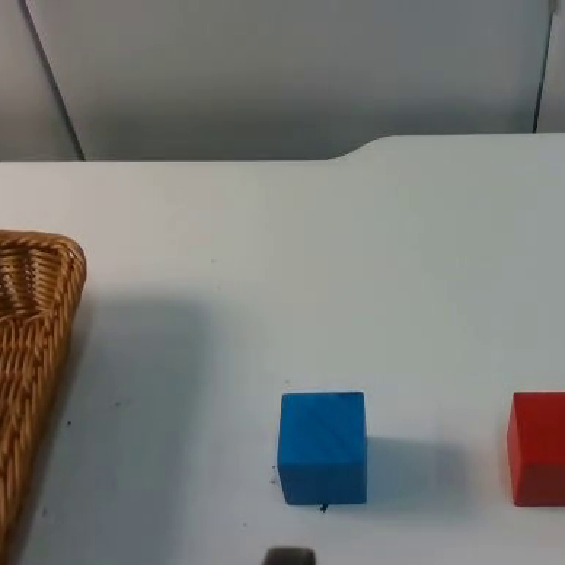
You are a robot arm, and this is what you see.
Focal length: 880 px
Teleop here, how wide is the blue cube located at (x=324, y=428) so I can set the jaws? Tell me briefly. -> Roughly 49 millimetres.
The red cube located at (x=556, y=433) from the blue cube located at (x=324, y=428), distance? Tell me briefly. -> The distance is about 130 millimetres.
